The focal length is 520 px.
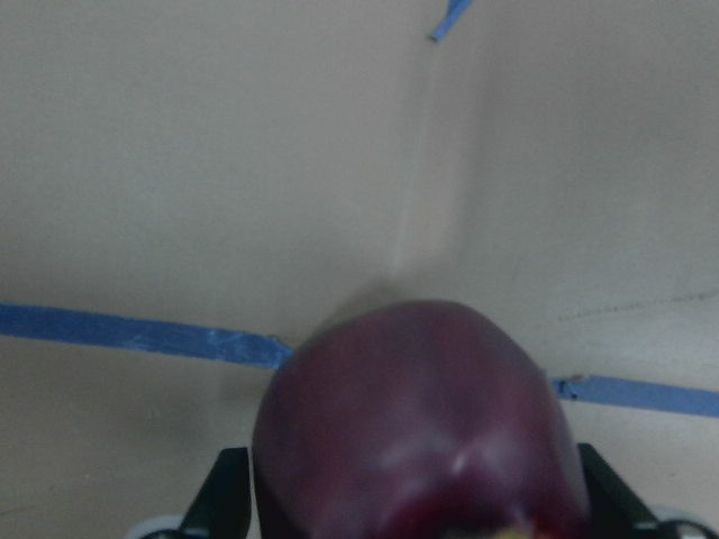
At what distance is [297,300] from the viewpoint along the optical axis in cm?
15.9

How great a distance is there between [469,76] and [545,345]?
90 mm

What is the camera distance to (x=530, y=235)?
0.167 metres

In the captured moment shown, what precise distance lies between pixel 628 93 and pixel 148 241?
0.153 metres

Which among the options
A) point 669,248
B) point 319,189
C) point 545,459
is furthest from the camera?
point 669,248

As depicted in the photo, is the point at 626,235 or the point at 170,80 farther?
the point at 626,235

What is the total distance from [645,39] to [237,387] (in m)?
0.166

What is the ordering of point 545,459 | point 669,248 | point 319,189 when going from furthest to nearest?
point 669,248 → point 319,189 → point 545,459

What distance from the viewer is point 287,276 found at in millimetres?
157

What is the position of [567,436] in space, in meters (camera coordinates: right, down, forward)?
(0.058, 0.046, 0.146)

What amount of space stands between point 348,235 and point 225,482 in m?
0.075

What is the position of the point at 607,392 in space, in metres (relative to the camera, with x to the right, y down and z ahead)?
(0.085, 0.042, 0.182)

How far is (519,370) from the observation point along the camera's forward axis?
0.495 feet

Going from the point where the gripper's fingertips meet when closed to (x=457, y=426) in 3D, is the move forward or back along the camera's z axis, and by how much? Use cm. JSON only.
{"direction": "back", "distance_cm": 3.2}

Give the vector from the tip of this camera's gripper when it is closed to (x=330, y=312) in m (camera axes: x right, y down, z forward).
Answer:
(-0.022, -0.045, 0.001)

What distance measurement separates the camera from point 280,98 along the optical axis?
0.148 meters

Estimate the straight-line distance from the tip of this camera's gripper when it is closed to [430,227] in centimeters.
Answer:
7.2

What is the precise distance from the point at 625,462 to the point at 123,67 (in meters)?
0.207

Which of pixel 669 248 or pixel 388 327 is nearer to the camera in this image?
pixel 388 327

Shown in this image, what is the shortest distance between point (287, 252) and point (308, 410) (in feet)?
0.154

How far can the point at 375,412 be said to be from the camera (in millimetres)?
130

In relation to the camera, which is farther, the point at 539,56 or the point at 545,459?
the point at 539,56

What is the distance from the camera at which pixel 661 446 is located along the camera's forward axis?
18.9 cm

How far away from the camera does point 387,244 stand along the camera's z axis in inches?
6.29

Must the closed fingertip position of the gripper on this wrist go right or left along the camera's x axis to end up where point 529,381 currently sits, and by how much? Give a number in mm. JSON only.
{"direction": "right", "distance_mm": 36}

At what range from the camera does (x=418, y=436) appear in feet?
0.413

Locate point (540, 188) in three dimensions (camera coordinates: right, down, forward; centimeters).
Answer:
(5.6, -2.6, 16.5)
